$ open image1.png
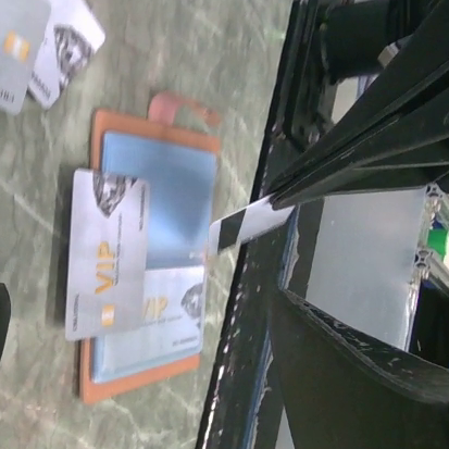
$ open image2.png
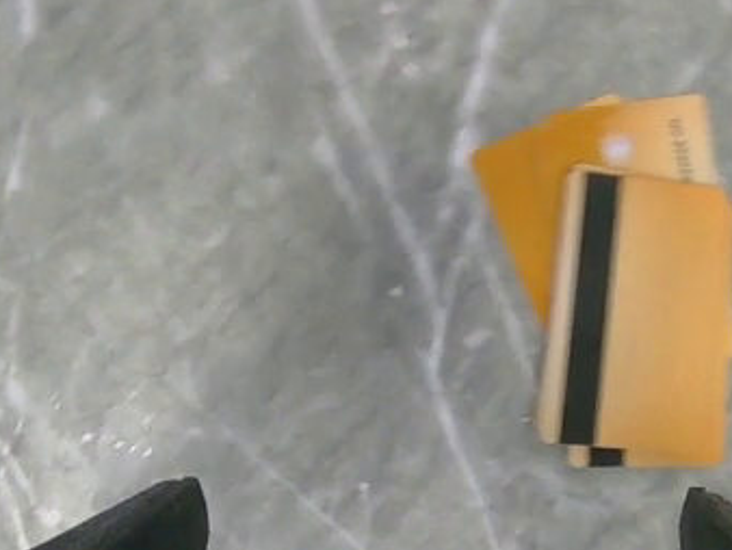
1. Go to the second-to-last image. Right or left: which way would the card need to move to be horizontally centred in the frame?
Right
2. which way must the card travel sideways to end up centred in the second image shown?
Left
